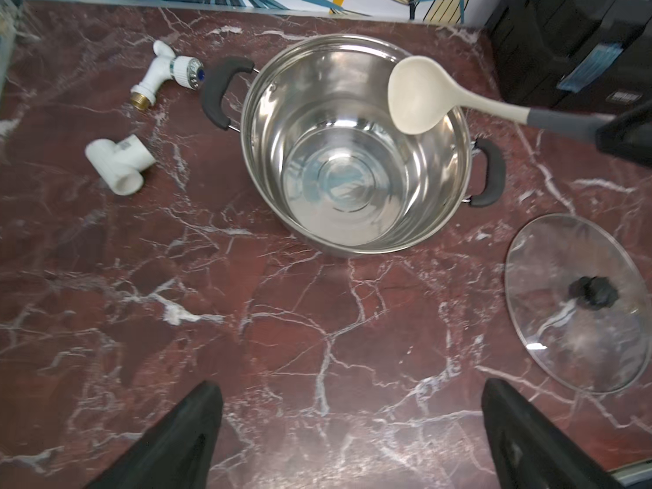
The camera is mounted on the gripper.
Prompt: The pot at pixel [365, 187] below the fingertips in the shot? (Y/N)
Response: N.

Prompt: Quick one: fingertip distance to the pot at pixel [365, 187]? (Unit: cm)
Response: Around 36.0 cm, I'd say.

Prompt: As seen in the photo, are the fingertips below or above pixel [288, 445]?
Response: In the photo, the fingertips are above pixel [288, 445].

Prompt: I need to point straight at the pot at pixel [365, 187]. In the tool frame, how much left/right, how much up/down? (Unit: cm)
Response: Move the gripper 2.1 cm right and 6.3 cm down.

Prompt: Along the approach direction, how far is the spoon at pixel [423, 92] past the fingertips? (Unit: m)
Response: 0.293 m along the approach axis.

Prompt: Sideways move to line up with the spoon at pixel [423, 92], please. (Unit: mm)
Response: Should be 81 mm right.

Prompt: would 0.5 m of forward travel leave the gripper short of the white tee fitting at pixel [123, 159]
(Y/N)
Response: N

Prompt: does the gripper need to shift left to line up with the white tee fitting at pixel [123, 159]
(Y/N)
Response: Y

